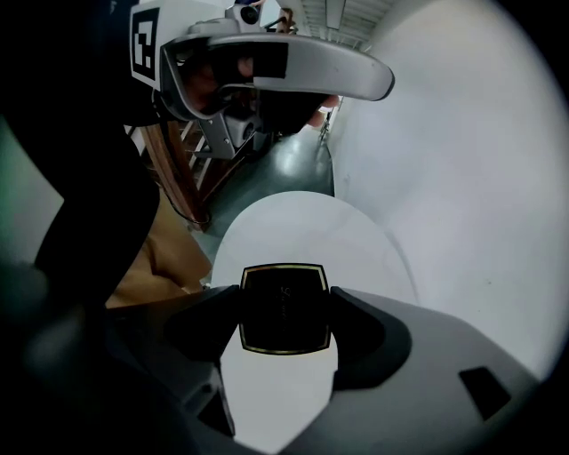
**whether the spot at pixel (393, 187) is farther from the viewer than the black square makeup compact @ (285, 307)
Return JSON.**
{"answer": true}

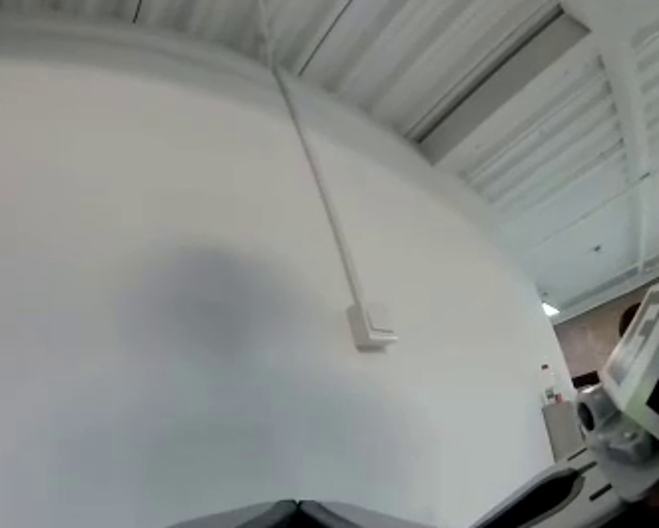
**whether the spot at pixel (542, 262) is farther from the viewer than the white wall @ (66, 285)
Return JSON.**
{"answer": true}

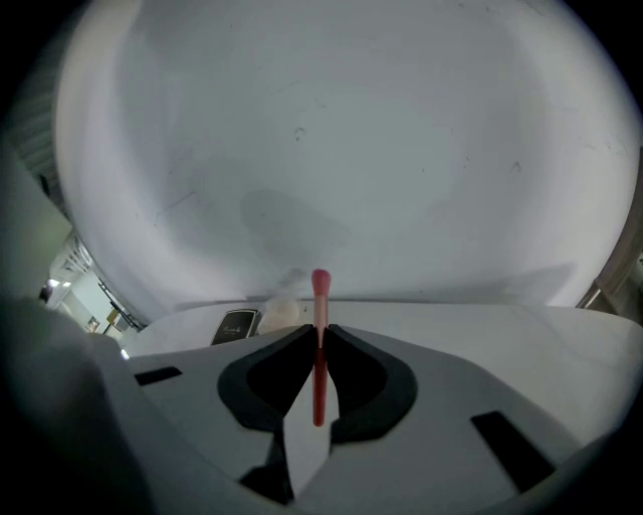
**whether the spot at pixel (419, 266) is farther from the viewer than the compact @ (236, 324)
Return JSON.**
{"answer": false}

